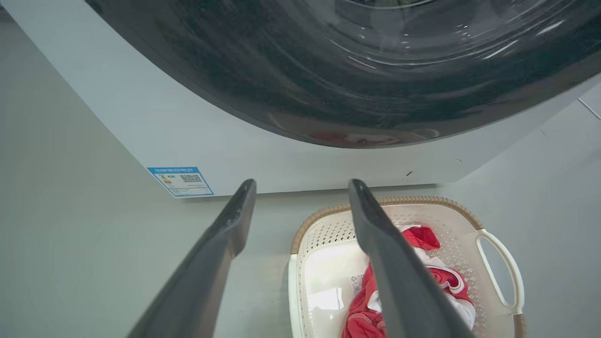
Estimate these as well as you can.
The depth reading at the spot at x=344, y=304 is 13.1 inches.
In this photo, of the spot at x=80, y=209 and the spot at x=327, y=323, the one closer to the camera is the spot at x=327, y=323.
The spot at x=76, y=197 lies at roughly 15.6 inches from the camera.
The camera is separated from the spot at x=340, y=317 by 12.8 inches.
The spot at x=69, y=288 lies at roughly 13.2 inches from the camera.
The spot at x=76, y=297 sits 13.1 inches from the camera.
